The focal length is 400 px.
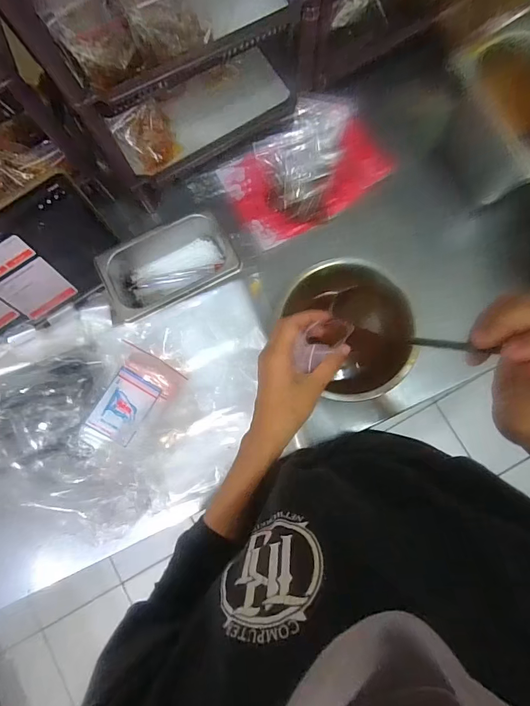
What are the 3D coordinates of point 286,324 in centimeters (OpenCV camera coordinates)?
(2.1, -2.8, 39.2)

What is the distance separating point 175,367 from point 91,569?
3.942 ft

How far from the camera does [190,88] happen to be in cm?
61.4

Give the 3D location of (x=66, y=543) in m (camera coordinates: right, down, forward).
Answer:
(-0.252, 0.242, 0.510)

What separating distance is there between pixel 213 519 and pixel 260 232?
38.6cm

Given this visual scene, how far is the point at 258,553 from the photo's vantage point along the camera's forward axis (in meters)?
0.25

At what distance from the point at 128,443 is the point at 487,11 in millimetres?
752

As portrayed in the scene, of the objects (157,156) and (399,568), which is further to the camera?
(157,156)

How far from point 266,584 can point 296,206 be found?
1.611ft

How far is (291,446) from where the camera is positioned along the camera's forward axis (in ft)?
1.73

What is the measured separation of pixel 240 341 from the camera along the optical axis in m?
0.54

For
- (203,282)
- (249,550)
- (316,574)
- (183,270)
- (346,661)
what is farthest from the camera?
(183,270)

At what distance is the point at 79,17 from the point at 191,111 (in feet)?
0.72

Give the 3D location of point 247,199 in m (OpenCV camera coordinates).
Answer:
(-0.027, -0.229, 0.595)

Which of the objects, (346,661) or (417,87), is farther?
(417,87)

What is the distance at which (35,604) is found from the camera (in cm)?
138.5

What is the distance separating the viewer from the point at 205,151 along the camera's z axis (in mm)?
577

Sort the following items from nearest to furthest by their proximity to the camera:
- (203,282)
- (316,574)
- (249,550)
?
(316,574) < (249,550) < (203,282)

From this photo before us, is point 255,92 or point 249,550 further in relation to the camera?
point 255,92

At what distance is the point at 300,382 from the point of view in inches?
15.02

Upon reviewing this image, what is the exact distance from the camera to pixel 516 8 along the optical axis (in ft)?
1.76

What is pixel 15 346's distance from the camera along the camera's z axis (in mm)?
543
